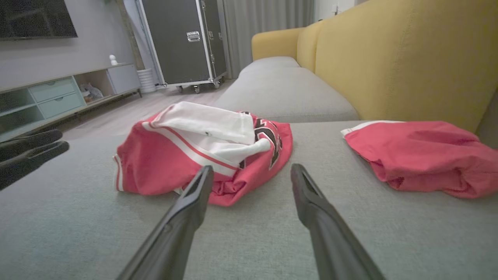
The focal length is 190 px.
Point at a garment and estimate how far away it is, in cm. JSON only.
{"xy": [196, 135], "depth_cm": 22.3}
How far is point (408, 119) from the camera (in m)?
0.53
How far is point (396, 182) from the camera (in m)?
0.23
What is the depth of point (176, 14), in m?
2.22
